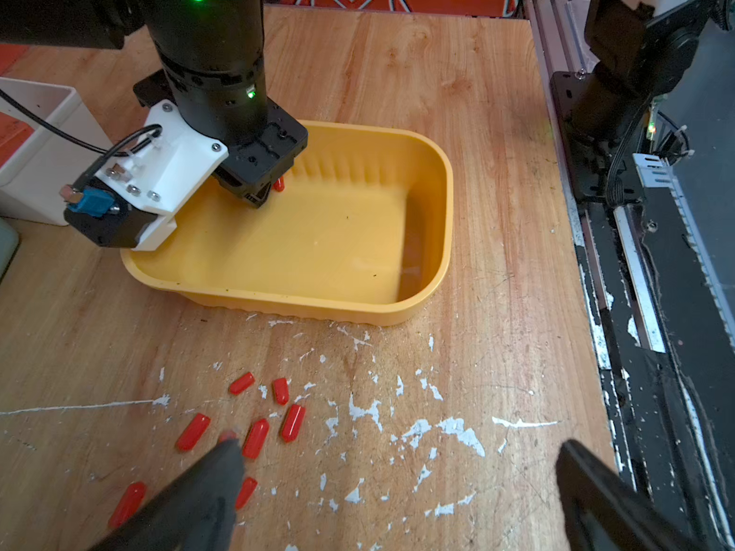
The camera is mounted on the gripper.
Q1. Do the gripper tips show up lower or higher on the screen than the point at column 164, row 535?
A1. Higher

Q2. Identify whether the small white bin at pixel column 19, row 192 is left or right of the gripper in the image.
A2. Left

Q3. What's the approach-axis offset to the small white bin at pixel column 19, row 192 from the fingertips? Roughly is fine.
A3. Around 20 cm

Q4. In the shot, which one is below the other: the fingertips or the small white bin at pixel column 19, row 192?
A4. The fingertips

